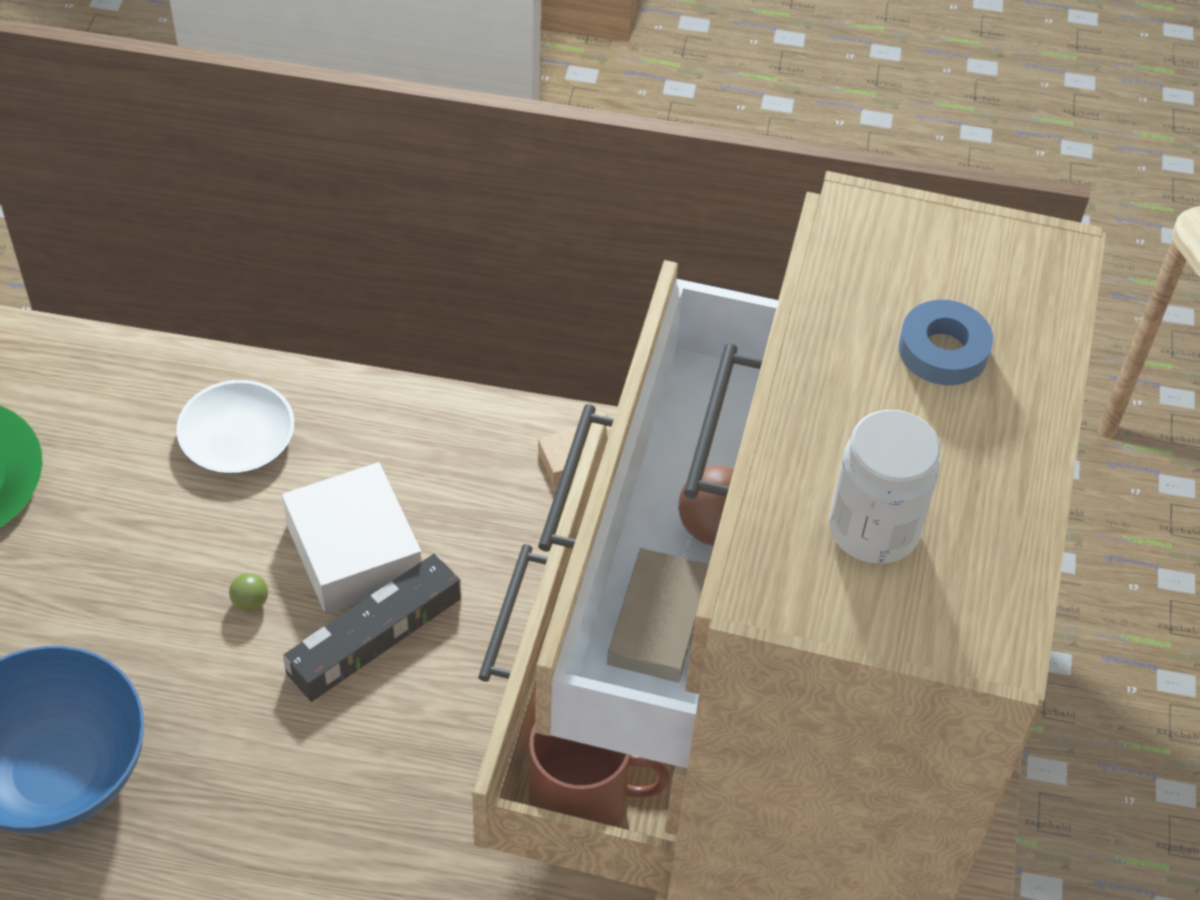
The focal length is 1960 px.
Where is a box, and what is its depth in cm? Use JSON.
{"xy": [658, 615], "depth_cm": 157.2}
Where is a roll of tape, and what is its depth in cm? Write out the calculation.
Pixel: (939, 359)
Opposite edges: (902, 329), (989, 355)
Size in the image = √((989 − 902)² + (355 − 329)²) = 91 px
Real size ≈ 6.7 cm
Distance from the camera = focal length × real size / size in the image = 1960 × 6.7 / 91 = 144.3 cm
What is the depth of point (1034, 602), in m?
1.345
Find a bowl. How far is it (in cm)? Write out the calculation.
Pixel: (235, 426)
Opposite edges: (177, 426), (293, 426)
Size in the image = 293 − 177 = 116 px
Real size ≈ 12.5 cm
Distance from the camera = focal length × real size / size in the image = 1960 × 12.5 / 116 = 211.2 cm
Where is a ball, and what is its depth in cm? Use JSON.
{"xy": [248, 592], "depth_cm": 197.8}
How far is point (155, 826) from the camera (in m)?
1.861
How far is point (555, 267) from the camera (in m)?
2.422
